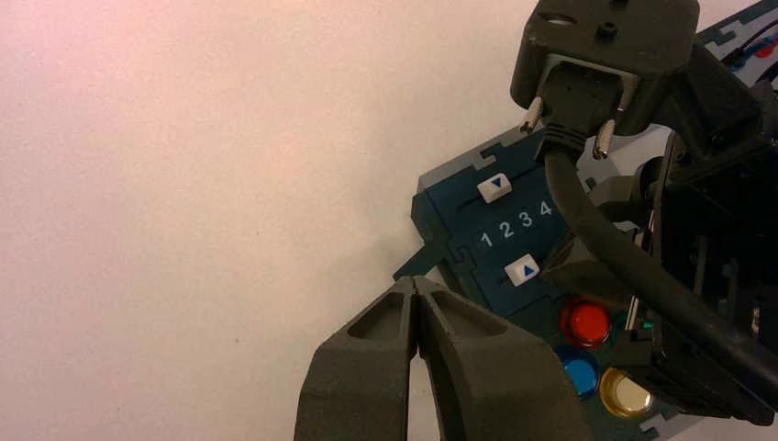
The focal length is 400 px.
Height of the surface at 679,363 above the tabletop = 9in
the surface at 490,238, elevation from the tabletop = 3in
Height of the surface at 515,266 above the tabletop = 4in
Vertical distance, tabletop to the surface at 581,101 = 10in
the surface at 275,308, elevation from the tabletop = 0in
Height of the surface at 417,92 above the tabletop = 0in
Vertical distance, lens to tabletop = 14in
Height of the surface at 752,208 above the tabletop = 9in
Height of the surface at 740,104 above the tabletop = 9in
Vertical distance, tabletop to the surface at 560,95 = 10in
